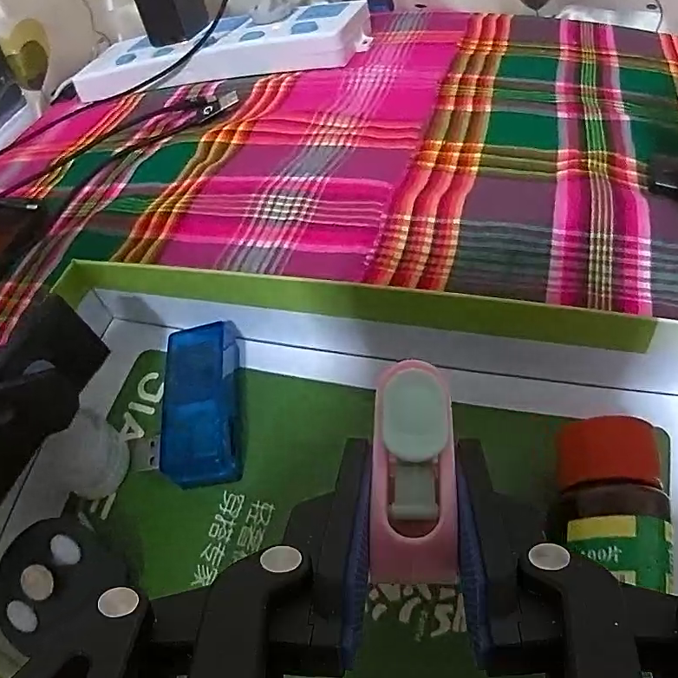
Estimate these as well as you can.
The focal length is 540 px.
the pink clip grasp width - 2 cm
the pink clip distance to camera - 10 cm
